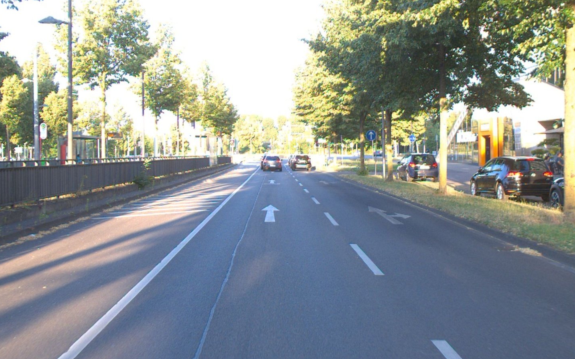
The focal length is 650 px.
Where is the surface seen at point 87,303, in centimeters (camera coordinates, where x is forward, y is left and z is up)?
(697, 214, -126)

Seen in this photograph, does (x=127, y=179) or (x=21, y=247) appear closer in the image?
(x=21, y=247)

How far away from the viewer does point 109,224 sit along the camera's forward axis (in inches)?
592

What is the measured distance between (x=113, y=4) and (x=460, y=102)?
1215 centimetres

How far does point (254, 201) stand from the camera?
22.2 meters

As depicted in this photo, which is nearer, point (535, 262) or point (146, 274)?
point (146, 274)

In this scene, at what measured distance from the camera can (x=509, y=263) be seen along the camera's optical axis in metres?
9.98

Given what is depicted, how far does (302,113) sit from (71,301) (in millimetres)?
56084

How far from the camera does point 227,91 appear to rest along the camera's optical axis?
61.5 meters

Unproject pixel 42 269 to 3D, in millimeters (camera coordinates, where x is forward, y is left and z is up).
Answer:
(9097, 3431, -1197)

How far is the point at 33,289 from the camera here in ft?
25.7

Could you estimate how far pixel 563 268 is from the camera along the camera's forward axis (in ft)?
31.7

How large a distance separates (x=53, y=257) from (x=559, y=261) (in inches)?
310

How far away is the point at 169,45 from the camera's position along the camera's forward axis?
3234 cm

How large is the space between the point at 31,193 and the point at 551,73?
1140cm

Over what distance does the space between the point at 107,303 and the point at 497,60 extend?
62.4 ft

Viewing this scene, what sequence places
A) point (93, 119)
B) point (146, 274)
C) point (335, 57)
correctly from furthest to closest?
point (93, 119) → point (335, 57) → point (146, 274)

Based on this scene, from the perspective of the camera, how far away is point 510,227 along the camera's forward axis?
42.4ft

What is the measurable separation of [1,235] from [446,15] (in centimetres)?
971

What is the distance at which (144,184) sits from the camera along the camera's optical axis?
25.0 meters

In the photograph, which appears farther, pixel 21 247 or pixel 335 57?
pixel 335 57

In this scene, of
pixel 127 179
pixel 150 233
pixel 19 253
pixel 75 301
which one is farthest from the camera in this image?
pixel 127 179

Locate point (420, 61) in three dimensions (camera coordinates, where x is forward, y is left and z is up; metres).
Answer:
(23.09, -4.77, 4.05)
